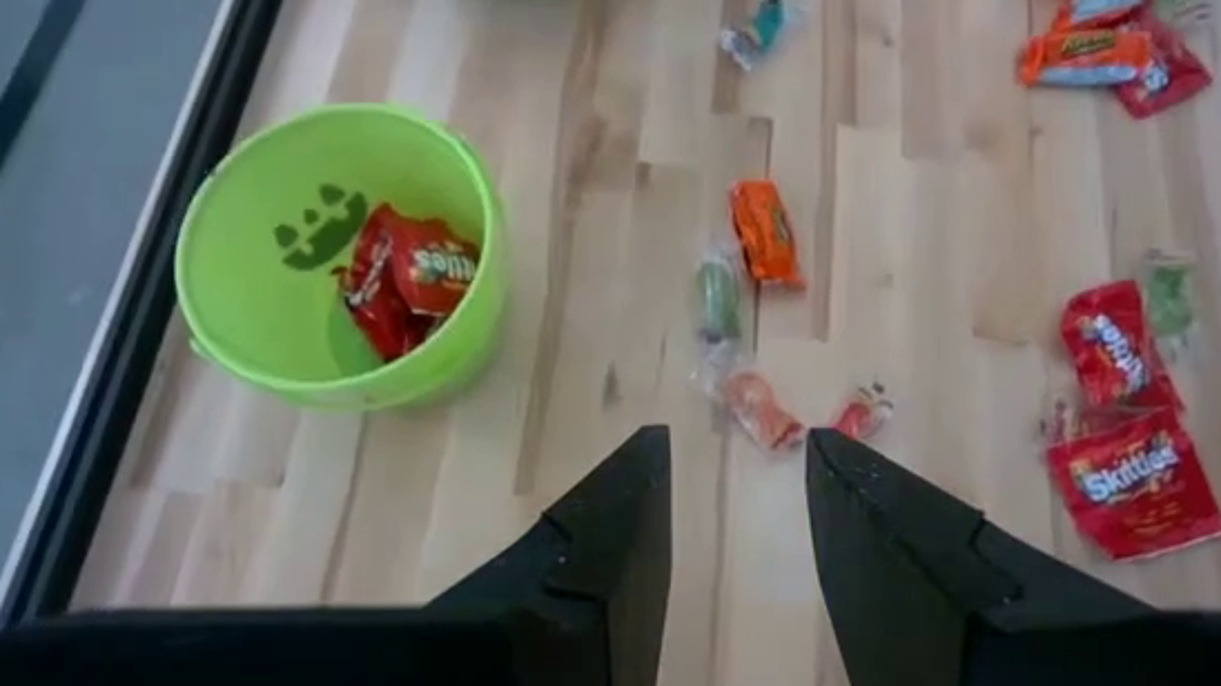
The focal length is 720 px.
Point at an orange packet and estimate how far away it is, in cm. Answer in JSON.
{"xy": [1083, 56], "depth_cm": 49.2}
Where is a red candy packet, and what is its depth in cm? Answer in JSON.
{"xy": [1128, 473], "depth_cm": 40.4}
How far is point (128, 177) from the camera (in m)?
1.404
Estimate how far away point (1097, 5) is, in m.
0.502
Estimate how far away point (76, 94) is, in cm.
146.6
